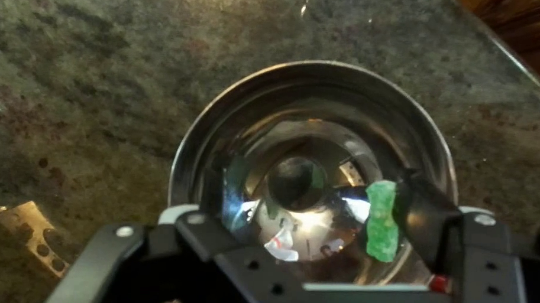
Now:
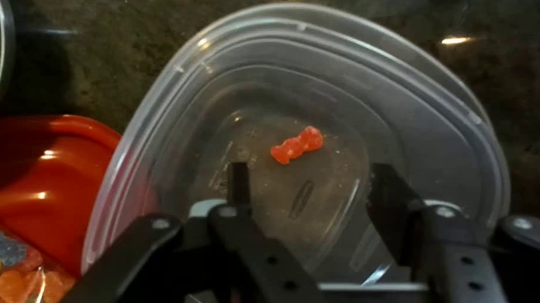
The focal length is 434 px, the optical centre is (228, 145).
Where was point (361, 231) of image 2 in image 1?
out of view
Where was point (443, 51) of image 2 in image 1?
out of view
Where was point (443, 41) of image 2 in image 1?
out of view
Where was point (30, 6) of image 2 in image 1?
hidden
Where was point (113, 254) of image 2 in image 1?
on the gripper
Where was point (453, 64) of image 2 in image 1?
out of view
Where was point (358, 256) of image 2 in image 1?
out of view
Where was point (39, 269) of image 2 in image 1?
out of view
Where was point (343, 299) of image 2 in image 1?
on the gripper
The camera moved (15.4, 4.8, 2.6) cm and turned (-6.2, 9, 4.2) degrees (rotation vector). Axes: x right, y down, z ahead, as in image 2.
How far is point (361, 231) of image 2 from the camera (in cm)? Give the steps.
In image 1: out of view, so can't triangulate
Depth ≈ 25.7 cm
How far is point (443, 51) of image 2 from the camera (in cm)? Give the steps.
In image 1: out of view, so can't triangulate
Depth ≈ 25.3 cm
